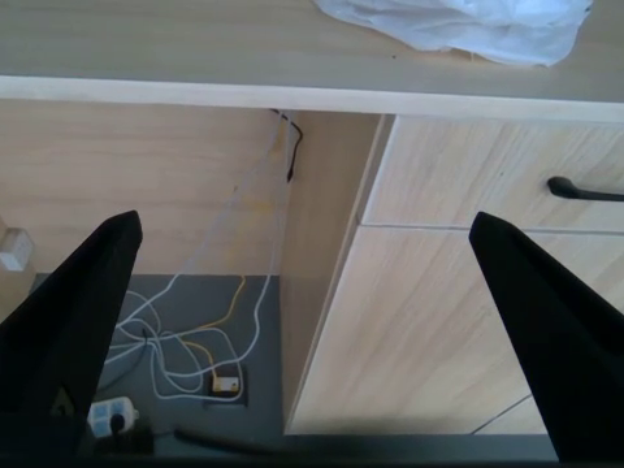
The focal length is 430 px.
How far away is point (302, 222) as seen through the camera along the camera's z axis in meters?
0.821

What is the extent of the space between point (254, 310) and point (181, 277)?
244mm

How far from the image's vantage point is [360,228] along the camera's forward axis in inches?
17.51

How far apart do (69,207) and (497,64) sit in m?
1.004

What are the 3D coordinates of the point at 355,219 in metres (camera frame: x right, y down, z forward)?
(0.044, -0.015, 0.450)

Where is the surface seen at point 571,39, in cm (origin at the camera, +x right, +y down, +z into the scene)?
(20.2, -15.2, 35.9)

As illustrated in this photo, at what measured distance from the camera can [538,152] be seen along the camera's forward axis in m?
0.375

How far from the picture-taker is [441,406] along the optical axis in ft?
2.955

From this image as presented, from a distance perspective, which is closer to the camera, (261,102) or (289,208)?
(261,102)

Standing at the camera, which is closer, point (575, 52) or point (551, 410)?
point (551, 410)

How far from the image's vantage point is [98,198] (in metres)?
1.015

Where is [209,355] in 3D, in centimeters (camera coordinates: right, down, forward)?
(-27.4, 32.8, 114.5)

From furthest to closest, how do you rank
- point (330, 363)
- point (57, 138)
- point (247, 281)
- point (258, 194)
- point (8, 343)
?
point (247, 281) > point (258, 194) > point (57, 138) > point (330, 363) > point (8, 343)

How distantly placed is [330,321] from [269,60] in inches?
14.50

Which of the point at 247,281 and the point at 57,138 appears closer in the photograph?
the point at 57,138

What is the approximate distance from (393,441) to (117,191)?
892 mm

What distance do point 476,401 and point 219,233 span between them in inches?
28.12

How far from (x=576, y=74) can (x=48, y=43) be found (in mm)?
399

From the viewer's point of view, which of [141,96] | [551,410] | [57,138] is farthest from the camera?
[57,138]

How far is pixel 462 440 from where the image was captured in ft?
3.527

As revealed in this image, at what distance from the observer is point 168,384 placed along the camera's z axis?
42.94 inches

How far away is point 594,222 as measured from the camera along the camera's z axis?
0.446 metres

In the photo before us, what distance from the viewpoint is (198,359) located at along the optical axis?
1135 millimetres
